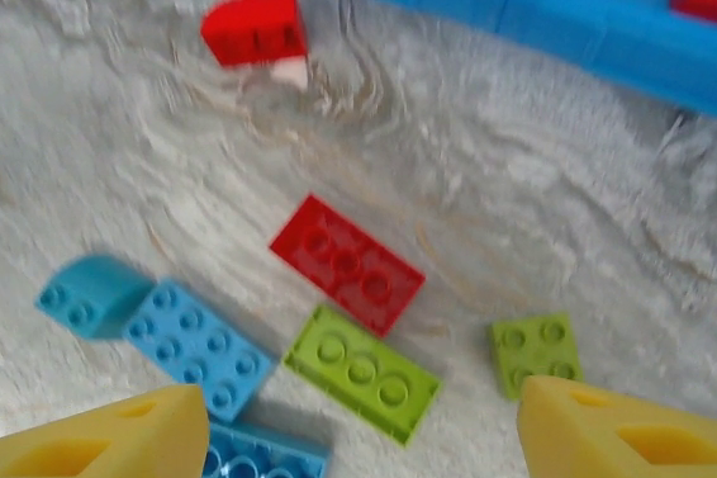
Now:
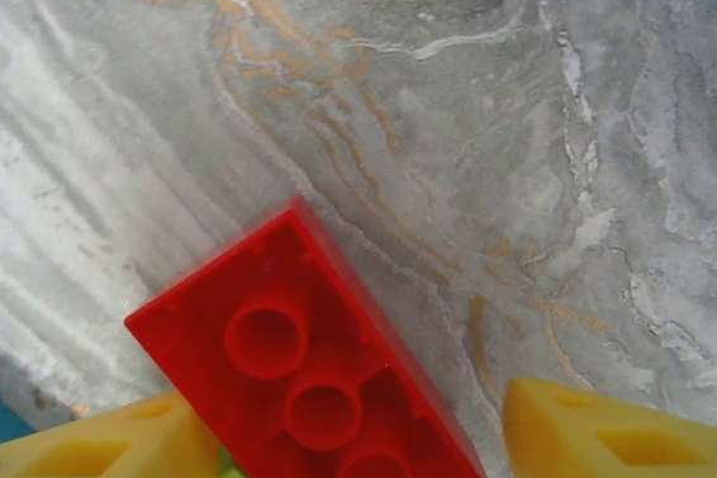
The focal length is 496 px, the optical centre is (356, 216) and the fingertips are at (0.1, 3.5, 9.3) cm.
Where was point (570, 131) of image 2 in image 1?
[431, 150]
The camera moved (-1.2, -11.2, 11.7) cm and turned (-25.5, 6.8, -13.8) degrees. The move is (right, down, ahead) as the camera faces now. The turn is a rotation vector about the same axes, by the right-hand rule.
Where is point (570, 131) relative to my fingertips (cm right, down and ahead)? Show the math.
Match in image 1: (431, 150)
Lens distortion: small
With the camera's turn undone = (431, 150) rotated by (25.5, -6.8, 13.8) degrees = (424, -84)
Parallax in y = -84 - 131 = -215 px
Pixels from centre = -84 - 216 = -300 px
Depth = (focal length · move down - pixels from centre · move ahead) / parallax = (496 · (-11.2) - (-300) · 11.7) / (-215) = (-5555.2 - (-3510)) / (-215) = -2045.2 / (-215) = 9.5 cm
Right of the camera = (x - centre x) · depth / focal length = (570 - 356) · 9.5 / 496 = 4.1 cm
Down from the camera = (y - centre y) · depth / focal length = (131 - 216) · 9.5 / 496 = -1.6 cm
Offset = (right, down, depth) - fingertips = (4.1, -1.6, 9.5) - (0.1, 3.5, 9.3) = (4.0, -5.1, 0.2) cm
If I closed now, would that point be between the fingertips? no
